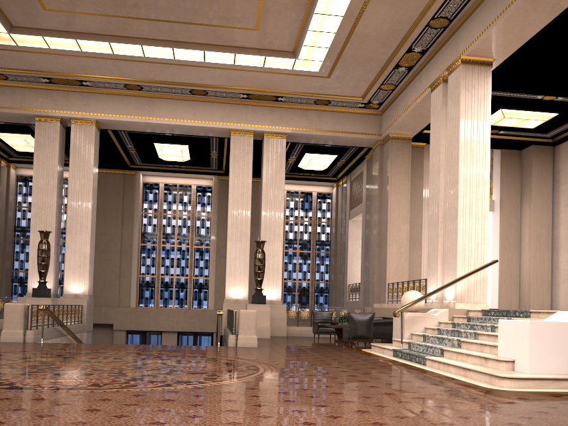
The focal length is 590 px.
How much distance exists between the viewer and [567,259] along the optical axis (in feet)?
58.9

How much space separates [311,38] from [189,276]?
1339 centimetres

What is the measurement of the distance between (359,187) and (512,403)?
17.1m

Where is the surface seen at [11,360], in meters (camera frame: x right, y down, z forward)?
(-4.00, 2.16, 8.51)

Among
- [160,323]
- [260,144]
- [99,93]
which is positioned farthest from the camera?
[160,323]

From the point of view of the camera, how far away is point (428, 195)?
63.3 feet

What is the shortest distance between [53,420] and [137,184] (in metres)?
21.3

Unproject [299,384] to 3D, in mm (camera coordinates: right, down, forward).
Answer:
(182, 1991, 6692)

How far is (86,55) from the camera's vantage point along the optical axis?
16106mm

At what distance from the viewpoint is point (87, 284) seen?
1755 centimetres

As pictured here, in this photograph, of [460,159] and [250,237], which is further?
[250,237]

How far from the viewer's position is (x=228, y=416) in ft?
15.0

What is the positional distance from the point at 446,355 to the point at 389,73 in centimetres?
919

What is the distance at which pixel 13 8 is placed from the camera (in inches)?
554

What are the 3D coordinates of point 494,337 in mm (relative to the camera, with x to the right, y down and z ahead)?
(3308, 1939, 9007)

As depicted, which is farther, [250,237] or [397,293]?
[250,237]

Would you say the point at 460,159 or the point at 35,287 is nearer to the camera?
the point at 460,159

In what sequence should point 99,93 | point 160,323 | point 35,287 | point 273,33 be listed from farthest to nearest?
point 160,323
point 99,93
point 35,287
point 273,33

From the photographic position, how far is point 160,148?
21242mm

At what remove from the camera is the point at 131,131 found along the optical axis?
19348mm

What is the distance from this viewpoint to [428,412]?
4.99 m

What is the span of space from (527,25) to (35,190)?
13795 mm

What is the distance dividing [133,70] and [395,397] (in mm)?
13628
